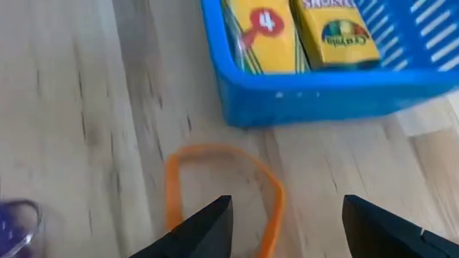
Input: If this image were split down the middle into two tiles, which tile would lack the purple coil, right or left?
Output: Right
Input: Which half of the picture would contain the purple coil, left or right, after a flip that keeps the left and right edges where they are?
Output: Left
